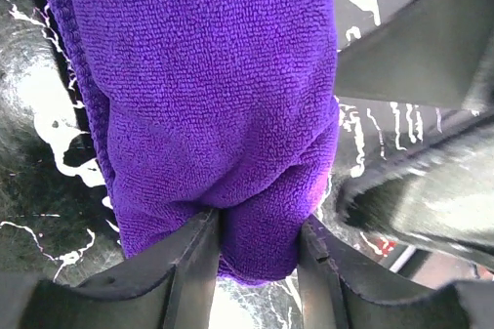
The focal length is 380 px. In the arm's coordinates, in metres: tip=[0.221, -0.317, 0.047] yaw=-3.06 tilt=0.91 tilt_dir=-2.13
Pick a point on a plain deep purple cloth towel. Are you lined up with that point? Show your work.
Plain deep purple cloth towel: at (197, 31)
Spot straight below the gripper: (204, 195)
Offset right in the image ≈ -0.035 m
Offset up in the image ≈ 0.063 m
Image right, in the arm's axes = (cos(yaw), sin(yaw)) = (cos(-3.06), sin(-3.06)) = (-0.997, -0.082)
Image up, in the arm's axes = (-sin(yaw), cos(yaw)) = (0.082, -0.997)
Move = offset right × image right + offset up × image up = -0.035 × (-0.997, -0.082) + 0.063 × (0.082, -0.997) = (0.040, -0.060) m
Goal = tip + move = (0.221, -0.317) + (0.040, -0.060) = (0.261, -0.377) m
Length of the move = √(0.040² + (-0.060)²) = 0.072 m
Lined up (within 0.02 m)? 0.072 ≥ 0.02, so no
